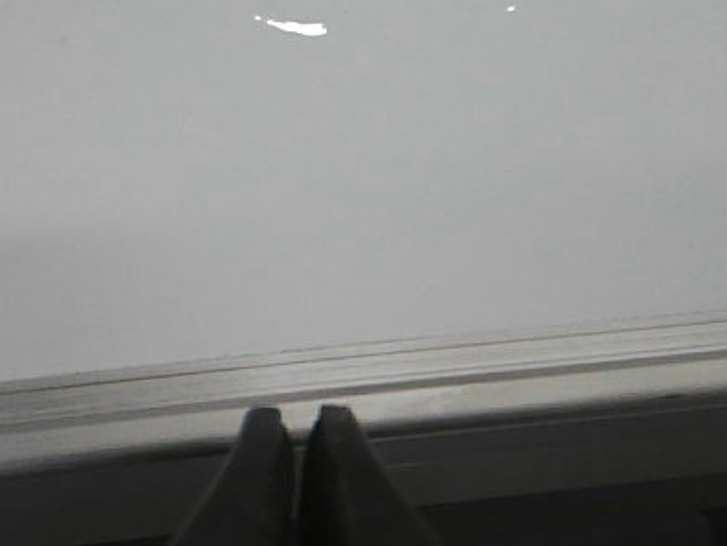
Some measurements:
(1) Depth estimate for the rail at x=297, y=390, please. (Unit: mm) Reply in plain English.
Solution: The depth of the rail at x=297, y=390 is 191 mm.
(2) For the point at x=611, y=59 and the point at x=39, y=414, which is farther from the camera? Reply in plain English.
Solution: Between the point at x=611, y=59 and the point at x=39, y=414, the more distant from the lens is the point at x=611, y=59.
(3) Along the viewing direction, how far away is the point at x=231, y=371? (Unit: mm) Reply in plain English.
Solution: Seen from the camera, the point at x=231, y=371 lies at a depth of 190 mm.
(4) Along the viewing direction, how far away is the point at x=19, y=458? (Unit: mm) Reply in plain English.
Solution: The photo places the point at x=19, y=458 at a depth of 172 mm.
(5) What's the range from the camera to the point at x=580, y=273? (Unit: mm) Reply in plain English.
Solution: From the lens, the point at x=580, y=273 is about 203 mm away.
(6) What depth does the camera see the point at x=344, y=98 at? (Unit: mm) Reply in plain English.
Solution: The range from the camera to the point at x=344, y=98 is 200 mm.
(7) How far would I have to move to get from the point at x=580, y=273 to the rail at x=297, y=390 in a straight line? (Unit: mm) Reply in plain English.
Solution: The distance separating the point at x=580, y=273 and the rail at x=297, y=390 is roughly 67 mm.
